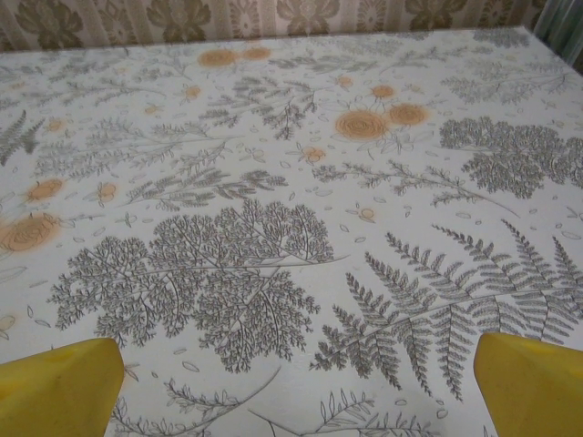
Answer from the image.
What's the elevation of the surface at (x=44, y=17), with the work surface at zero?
around 0.029 m
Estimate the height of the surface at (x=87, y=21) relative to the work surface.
around 0.023 m
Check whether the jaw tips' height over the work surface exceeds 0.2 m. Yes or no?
no
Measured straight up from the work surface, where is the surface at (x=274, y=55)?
around 0.000 m
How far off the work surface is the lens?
around 0.167 m
